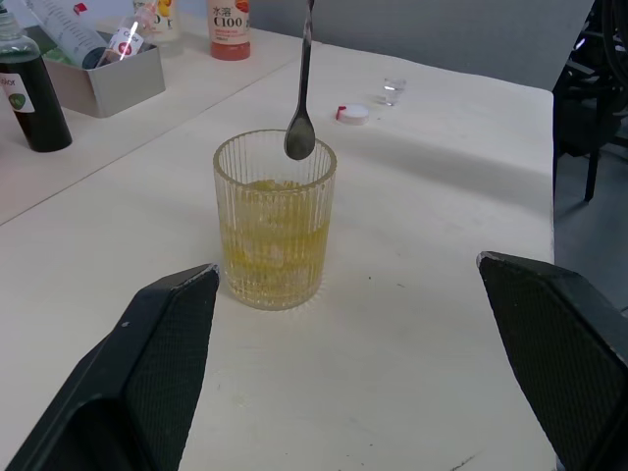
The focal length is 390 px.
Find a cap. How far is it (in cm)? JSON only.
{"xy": [354, 113], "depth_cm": 46.0}
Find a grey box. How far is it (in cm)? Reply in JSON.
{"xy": [101, 92], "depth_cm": 41.8}
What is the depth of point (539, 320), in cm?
7.6
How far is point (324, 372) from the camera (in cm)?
22.4
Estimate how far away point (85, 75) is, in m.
0.402
